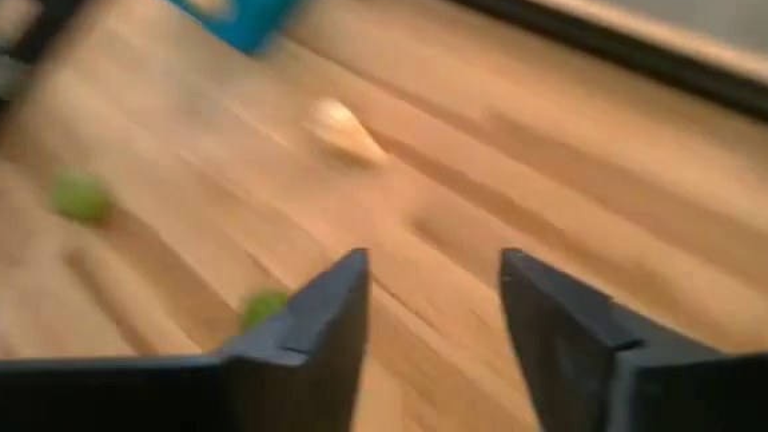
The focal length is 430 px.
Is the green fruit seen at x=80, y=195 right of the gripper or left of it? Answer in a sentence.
Measured against the claw, the green fruit seen at x=80, y=195 lies left.
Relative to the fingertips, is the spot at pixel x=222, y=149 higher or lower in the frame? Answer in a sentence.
In the frame, the spot at pixel x=222, y=149 appears higher than the fingertips.
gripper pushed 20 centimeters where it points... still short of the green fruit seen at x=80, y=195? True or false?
True.
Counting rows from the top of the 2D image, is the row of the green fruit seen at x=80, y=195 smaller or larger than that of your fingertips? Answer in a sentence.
The row number is smaller for the green fruit seen at x=80, y=195.
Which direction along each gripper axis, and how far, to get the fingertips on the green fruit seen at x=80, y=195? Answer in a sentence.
Go 31.9 centimeters to the left, 9.2 centimeters down and 28.7 centimeters forward.
